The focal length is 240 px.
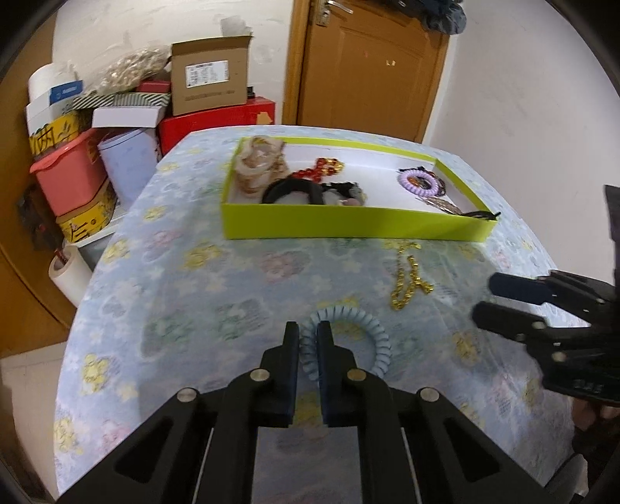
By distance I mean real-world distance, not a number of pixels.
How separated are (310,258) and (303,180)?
0.272 ft

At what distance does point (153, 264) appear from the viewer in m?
0.156

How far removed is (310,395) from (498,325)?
11.9 centimetres

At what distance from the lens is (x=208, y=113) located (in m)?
0.584

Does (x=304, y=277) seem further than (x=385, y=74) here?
No

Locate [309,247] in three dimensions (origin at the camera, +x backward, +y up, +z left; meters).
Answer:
(-0.183, 0.014, -0.002)

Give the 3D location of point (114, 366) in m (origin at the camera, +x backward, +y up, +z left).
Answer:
(-0.100, -0.061, 0.118)

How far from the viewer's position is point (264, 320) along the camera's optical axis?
138mm

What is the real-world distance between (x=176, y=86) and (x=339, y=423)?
822 millimetres

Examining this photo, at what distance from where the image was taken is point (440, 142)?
3.856 feet

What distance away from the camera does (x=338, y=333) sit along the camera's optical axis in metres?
0.137

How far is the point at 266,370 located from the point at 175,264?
12.1 cm

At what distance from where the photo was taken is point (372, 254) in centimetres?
18.5

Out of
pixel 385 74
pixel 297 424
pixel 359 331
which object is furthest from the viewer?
pixel 385 74

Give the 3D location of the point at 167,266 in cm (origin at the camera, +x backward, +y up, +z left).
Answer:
(-15.6, 0.0, 10.3)

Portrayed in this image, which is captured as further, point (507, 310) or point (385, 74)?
point (385, 74)

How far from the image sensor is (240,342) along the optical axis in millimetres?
127

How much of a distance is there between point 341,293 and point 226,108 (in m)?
0.737

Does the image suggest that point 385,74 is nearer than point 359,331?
No

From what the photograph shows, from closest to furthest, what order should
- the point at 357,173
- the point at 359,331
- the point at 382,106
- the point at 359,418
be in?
the point at 359,418
the point at 359,331
the point at 357,173
the point at 382,106

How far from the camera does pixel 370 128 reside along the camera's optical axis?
1031mm

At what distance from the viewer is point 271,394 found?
0.073 metres

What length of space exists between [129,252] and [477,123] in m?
1.520
